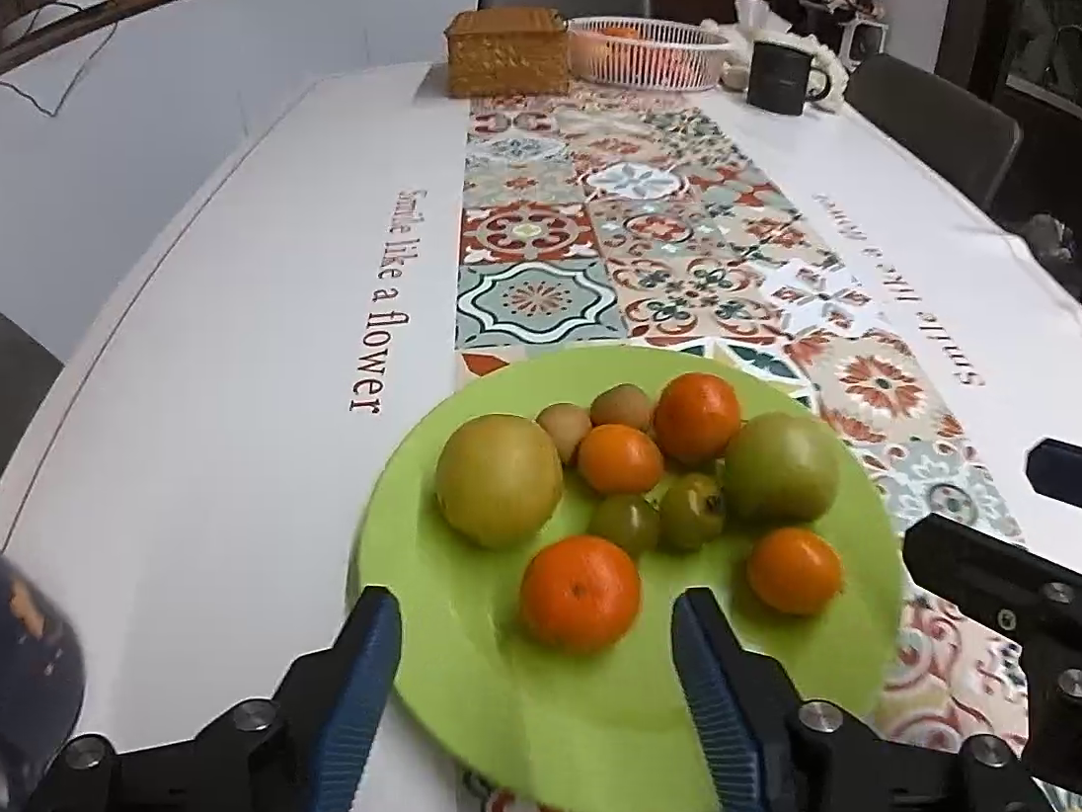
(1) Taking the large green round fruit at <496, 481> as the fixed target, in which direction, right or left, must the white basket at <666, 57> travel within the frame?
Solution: left
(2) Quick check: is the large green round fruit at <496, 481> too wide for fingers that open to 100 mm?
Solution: no
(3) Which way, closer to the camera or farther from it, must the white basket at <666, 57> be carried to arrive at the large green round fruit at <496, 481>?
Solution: closer
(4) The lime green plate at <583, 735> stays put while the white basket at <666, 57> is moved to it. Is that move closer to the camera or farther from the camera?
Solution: closer
